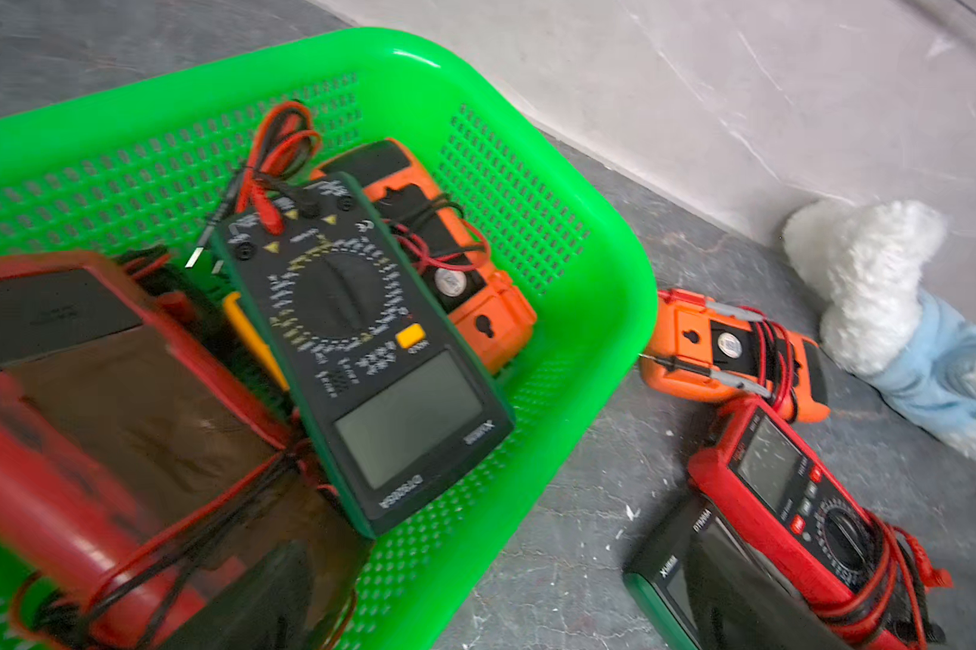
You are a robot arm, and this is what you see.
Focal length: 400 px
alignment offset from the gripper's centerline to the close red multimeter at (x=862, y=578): right: 24.6 centimeters, then down: 17.0 centimeters
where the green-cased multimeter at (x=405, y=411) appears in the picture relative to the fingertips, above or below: above
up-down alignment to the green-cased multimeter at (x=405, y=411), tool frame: down: 2.8 centimeters
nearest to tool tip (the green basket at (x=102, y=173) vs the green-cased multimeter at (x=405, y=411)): the green-cased multimeter
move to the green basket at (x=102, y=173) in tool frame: left: 19.1 centimeters, then up: 6.7 centimeters, then forward: 14.3 centimeters
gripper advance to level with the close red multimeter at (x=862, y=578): 11.0 centimeters
